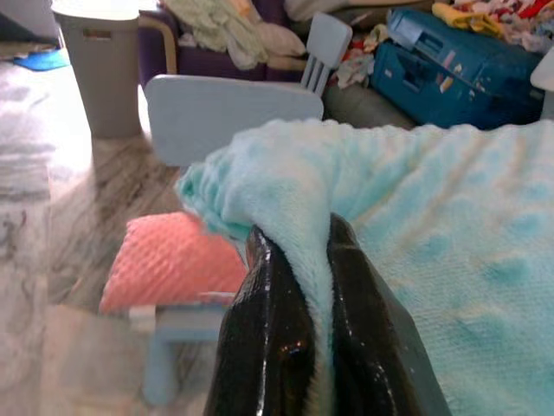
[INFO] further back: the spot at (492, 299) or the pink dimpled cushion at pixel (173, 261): the pink dimpled cushion at pixel (173, 261)
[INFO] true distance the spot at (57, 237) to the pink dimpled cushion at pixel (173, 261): 73.5 centimetres
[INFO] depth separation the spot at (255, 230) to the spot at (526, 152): 7.0 centimetres
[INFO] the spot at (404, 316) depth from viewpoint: 6.6 centimetres
